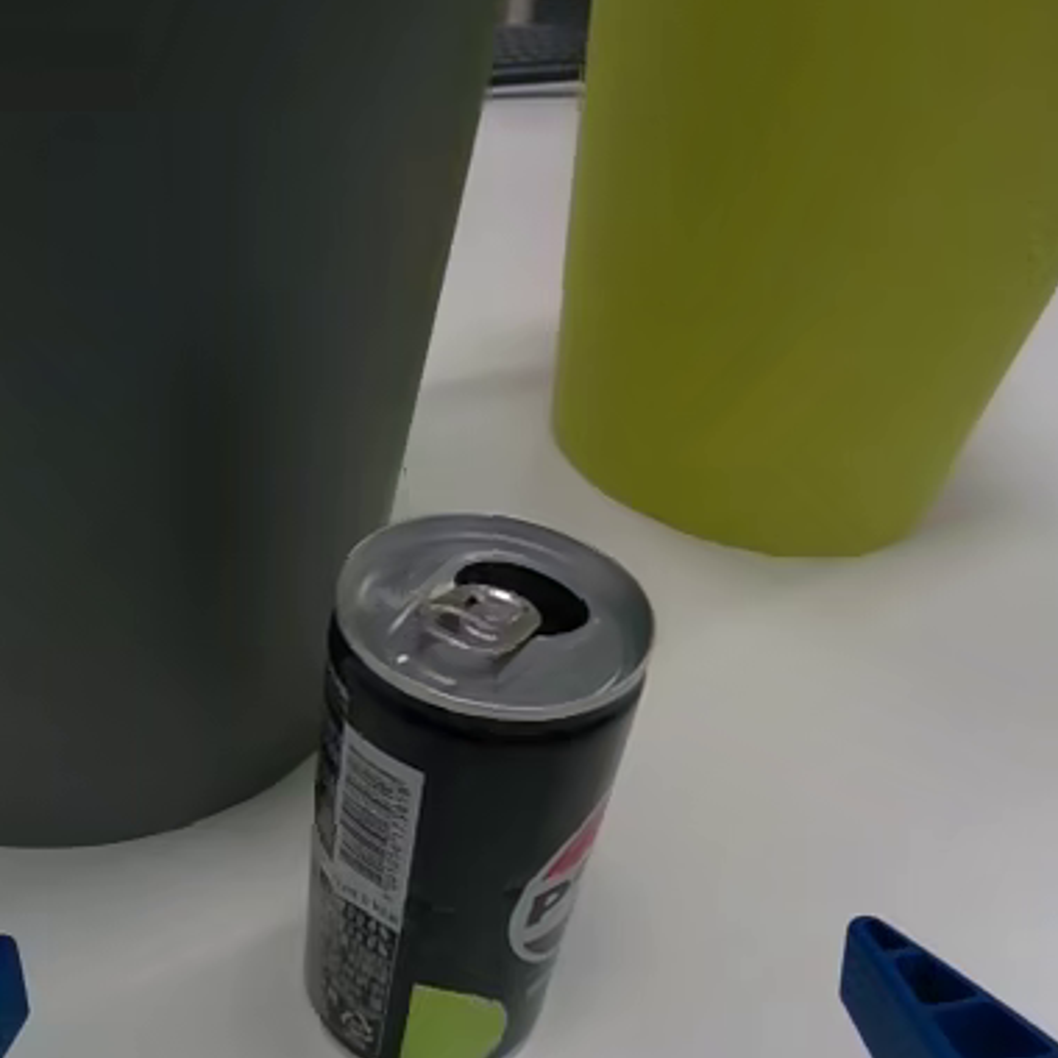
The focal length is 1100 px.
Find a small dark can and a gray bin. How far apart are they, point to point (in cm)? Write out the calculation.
Small dark can: pixel (469, 836), depth ≈ 17.3 cm
Gray bin: pixel (118, 257), depth ≈ 16.2 cm
Gap across the image ≈ 10.2 cm
Depth gap = 17.3 - 16.2 = 1.1 cm
Straight-line distance = √(gap across the image² + depth gap²) = √(10.2² + 1.1²) = 10.3 cm
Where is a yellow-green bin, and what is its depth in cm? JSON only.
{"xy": [831, 129], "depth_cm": 29.8}
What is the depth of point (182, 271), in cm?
16.9
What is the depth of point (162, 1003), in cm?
22.7
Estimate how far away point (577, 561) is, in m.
0.189
